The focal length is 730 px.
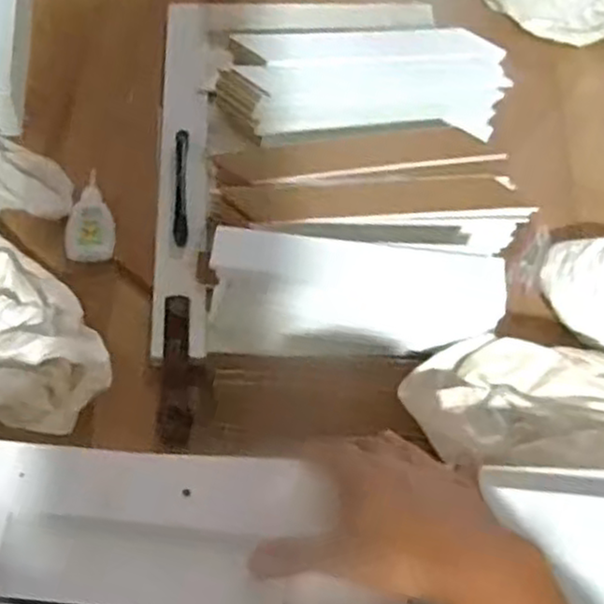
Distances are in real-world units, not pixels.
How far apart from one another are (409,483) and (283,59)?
1.387ft

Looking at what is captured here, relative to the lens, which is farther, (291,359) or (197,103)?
(197,103)

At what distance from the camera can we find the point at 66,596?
0.360 metres

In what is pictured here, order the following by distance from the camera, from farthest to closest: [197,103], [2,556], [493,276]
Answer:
[197,103] > [493,276] > [2,556]

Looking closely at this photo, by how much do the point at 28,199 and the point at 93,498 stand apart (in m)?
0.343

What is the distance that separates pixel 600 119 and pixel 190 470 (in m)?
0.562

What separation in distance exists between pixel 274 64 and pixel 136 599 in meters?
0.464

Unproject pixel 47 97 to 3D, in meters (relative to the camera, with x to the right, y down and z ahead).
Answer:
(-0.258, -0.201, 0.740)

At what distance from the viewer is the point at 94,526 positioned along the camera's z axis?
0.380 m

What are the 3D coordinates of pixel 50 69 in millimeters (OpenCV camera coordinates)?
(-262, -236, 766)

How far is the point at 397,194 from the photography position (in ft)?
1.981

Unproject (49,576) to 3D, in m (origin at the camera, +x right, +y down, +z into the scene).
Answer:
(-0.135, 0.147, 0.365)

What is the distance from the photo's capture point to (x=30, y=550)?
14.54 inches

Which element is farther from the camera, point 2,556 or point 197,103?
point 197,103

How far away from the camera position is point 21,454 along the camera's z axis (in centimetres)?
39.6

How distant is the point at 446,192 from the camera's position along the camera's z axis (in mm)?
611

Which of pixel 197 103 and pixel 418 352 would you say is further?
pixel 197 103

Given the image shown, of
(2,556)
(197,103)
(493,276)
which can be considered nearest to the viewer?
(2,556)

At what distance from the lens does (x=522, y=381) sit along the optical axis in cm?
54.5

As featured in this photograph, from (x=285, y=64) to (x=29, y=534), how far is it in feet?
1.473

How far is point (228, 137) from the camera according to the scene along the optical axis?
69.0cm

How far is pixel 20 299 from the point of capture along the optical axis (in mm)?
568

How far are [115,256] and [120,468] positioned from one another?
0.880 ft
